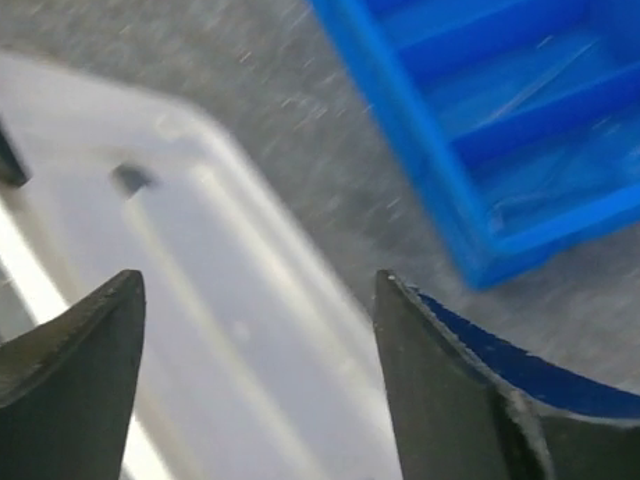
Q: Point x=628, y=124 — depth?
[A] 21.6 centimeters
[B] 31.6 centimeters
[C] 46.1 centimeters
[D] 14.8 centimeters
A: C
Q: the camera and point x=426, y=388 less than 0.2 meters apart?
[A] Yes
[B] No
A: A
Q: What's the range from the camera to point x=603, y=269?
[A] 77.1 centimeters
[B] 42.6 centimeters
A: B
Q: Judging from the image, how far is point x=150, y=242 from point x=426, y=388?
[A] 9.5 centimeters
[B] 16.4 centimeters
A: B
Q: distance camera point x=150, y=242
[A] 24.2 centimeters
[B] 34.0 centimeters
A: A
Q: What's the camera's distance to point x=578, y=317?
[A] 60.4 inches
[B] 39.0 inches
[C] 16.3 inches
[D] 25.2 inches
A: C
